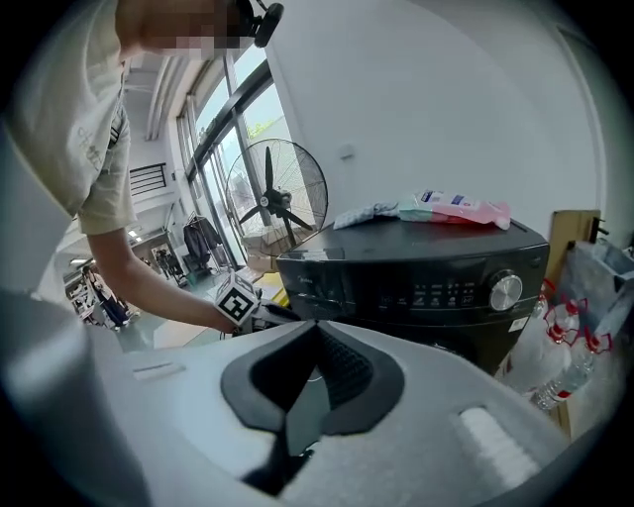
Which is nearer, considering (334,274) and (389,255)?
(389,255)

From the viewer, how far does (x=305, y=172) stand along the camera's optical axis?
0.957 metres

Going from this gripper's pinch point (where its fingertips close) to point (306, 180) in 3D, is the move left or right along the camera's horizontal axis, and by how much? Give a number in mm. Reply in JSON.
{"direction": "left", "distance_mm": 68}

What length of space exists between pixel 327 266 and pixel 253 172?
76.34 inches

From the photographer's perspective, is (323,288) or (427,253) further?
(323,288)

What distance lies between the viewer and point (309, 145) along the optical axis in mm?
940

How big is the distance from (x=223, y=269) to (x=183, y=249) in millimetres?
1257

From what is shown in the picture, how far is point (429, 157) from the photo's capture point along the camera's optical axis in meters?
0.623

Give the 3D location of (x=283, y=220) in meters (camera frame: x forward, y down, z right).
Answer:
(1.037, -0.213, -0.236)

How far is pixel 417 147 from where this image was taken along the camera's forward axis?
63.2 cm

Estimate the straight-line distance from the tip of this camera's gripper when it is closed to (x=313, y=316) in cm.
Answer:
31.4

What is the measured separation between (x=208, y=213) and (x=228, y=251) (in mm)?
906

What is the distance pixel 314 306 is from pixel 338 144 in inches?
38.14

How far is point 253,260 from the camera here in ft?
4.975

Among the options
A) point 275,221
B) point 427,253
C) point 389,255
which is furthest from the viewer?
point 275,221

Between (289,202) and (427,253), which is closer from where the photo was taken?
(427,253)

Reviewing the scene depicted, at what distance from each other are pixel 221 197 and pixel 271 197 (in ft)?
6.598

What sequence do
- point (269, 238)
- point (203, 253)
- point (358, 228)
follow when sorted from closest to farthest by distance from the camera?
point (358, 228) < point (269, 238) < point (203, 253)

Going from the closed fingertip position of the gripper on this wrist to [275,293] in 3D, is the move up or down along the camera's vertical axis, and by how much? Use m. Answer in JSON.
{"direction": "down", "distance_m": 0.182}

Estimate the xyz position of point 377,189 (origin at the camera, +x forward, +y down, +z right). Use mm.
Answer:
(852, -376, 377)

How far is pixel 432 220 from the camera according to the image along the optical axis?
1.003ft

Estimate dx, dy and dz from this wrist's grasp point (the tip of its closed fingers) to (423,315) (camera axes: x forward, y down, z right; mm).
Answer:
(106, 59, 189)

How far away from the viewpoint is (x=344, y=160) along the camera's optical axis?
0.877 metres

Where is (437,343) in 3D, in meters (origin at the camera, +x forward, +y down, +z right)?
(0.211, 0.176, 0.228)

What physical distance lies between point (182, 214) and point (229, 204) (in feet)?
6.593

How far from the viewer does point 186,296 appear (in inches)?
10.57

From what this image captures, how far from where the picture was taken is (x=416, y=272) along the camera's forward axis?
202mm
